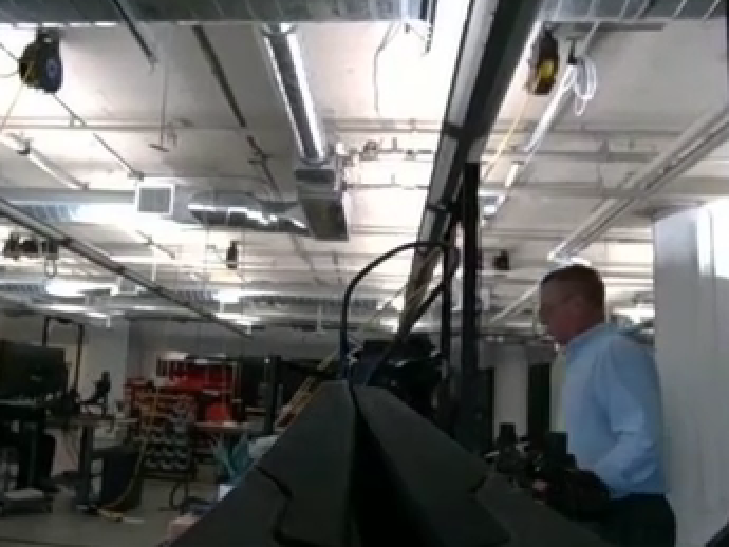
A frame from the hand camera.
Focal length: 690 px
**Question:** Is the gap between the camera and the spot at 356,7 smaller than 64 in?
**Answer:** No.

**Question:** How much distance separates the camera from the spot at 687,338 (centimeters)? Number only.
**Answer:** 498.6

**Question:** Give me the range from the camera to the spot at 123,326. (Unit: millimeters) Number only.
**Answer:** 5878

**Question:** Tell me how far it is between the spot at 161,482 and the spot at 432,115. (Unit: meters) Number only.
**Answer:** 3.542

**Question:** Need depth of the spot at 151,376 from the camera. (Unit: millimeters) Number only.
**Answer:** 5728

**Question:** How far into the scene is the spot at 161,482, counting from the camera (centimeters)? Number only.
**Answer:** 535.7

